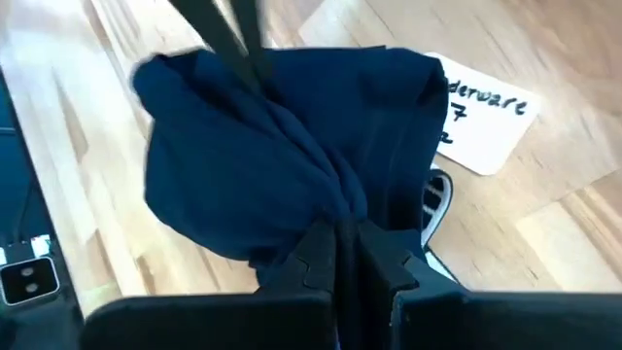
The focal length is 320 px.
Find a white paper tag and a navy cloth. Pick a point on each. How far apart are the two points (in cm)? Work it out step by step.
White paper tag: at (493, 110), depth ≈ 12.6 cm
Navy cloth: at (301, 152), depth ≈ 12.0 cm
Offset across the image ≈ 7.8 cm
Depth offset = 12.6 − 12.0 = 0.6 cm
Distance = √(offset across the image² + depth offset²) = √(7.8² + 0.6²) = 7.8 cm
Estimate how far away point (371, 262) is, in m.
0.072
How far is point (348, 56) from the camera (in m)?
0.131
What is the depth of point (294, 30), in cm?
17.4
